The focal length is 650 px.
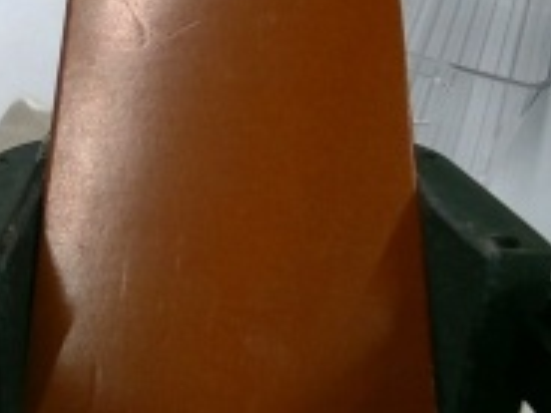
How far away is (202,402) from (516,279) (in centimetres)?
3.6

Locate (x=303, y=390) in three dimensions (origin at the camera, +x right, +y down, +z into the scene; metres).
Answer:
(0.003, 0.021, 0.077)

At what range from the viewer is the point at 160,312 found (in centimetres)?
7.6

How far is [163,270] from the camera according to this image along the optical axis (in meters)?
0.078

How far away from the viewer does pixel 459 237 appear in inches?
3.13

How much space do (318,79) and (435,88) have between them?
303mm

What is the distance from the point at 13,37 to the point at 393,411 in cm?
36.7

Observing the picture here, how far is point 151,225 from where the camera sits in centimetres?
7.9

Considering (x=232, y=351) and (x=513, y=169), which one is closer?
(x=232, y=351)

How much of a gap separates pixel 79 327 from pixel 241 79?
38 mm

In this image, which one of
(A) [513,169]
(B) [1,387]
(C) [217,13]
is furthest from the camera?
(A) [513,169]

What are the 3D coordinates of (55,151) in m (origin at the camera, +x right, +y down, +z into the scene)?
(-0.029, -0.007, 0.082)

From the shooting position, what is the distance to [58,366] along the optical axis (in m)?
0.071

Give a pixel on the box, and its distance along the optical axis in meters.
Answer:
[229, 163], 0.082 meters

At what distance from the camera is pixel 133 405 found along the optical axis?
0.071 meters

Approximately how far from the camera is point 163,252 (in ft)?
0.256

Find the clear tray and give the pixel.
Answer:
[480, 1]

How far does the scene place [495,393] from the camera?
81 mm
